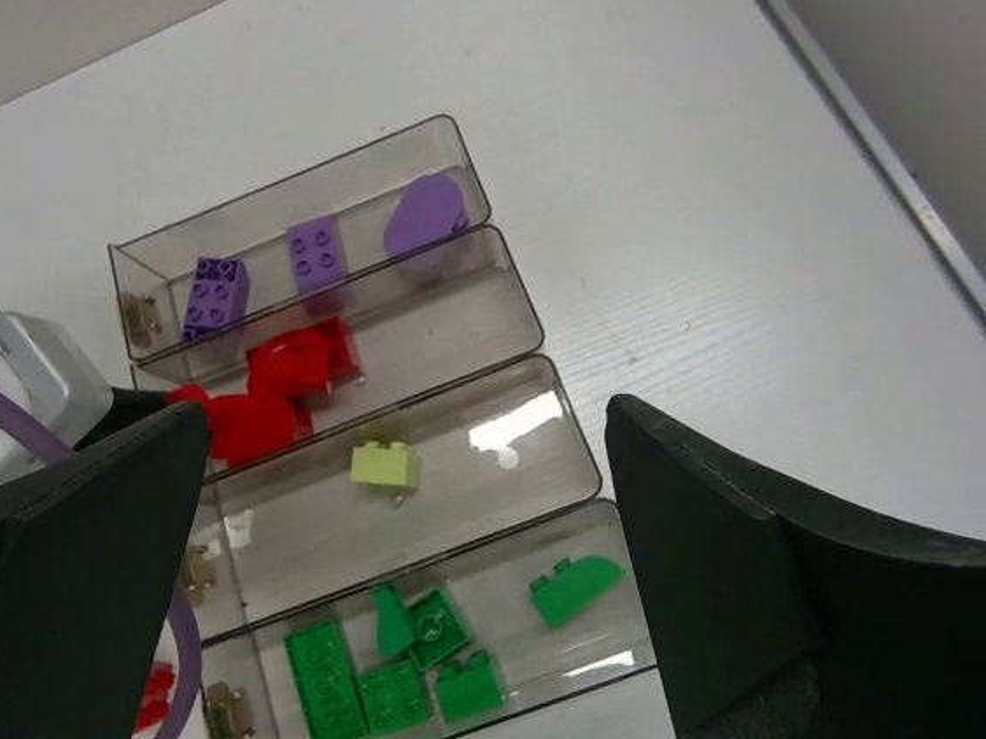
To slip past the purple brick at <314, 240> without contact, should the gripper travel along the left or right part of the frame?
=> Right.
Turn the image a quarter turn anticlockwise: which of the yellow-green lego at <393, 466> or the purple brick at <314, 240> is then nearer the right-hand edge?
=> The yellow-green lego.
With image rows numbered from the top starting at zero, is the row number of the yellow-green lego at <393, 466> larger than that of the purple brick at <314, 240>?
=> Yes.
